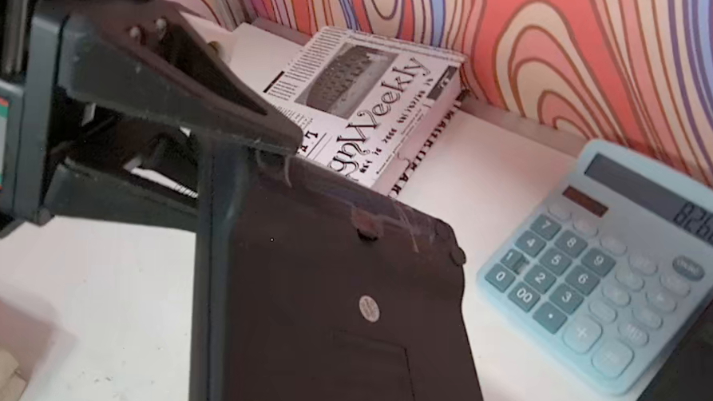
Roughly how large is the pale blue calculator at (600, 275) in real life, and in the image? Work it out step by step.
Actual size ≈ 15.1 cm
Edges: (545, 349), (679, 173)
Size in pixels = √((679 − 545)² + (349 − 173)²) = 221 px
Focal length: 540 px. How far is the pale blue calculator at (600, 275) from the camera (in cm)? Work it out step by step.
Depth = focal length × actual size / size in pixels = 540 × 15.1 / 221 = 36.9 cm
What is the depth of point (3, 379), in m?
0.448
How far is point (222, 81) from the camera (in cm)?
20.6
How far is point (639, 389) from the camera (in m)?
0.342
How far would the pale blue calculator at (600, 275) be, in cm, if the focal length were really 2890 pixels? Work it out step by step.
Depth = focal length × actual size / size in pixels = 2890 × 15.1 / 221 = 197.5 cm
